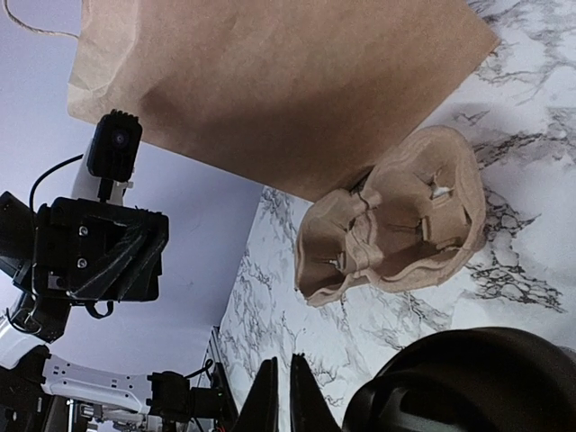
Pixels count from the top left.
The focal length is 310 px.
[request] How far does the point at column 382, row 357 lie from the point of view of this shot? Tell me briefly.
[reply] In camera coordinates, the point at column 382, row 357 has a depth of 22.7 centimeters.
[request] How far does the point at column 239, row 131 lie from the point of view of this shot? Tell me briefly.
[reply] In camera coordinates, the point at column 239, row 131 has a depth of 27.9 centimeters.
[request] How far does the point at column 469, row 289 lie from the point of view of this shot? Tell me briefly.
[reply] In camera coordinates, the point at column 469, row 289 has a depth of 17.5 centimeters.
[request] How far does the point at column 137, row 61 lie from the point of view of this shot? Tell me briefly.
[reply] In camera coordinates, the point at column 137, row 61 has a depth of 21.0 centimeters.
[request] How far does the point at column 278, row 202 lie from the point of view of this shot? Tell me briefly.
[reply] In camera coordinates, the point at column 278, row 202 has a depth of 52.9 centimeters.
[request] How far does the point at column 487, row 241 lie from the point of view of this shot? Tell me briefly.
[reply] In camera coordinates, the point at column 487, row 241 has a depth of 17.2 centimeters.
